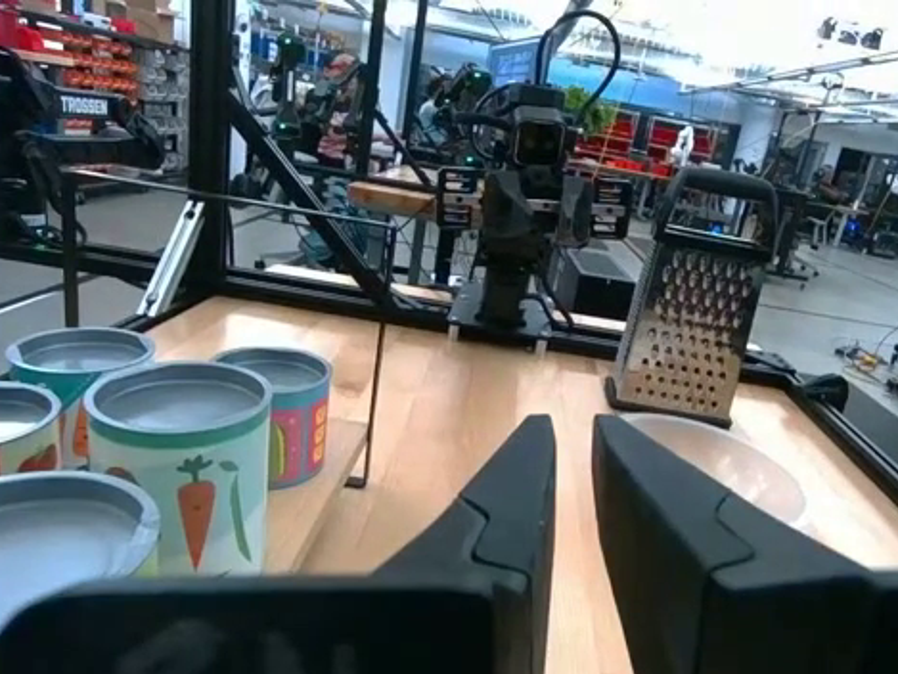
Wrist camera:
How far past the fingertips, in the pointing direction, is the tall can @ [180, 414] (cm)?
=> About 11.6 centimeters along the axis.
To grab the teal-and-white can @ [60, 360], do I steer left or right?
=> It's left for the teal-and-white can @ [60, 360].
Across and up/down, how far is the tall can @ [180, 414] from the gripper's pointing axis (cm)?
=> To line the gripper up with the tall can @ [180, 414] in its own frame, it should move 14.3 centimeters to the left and 5.4 centimeters down.
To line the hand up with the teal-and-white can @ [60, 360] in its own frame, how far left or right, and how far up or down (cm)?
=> It's 25.1 centimeters to the left and 6.6 centimeters down in the gripper's frame.
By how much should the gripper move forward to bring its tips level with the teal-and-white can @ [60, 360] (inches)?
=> Estimated 7.8 inches.
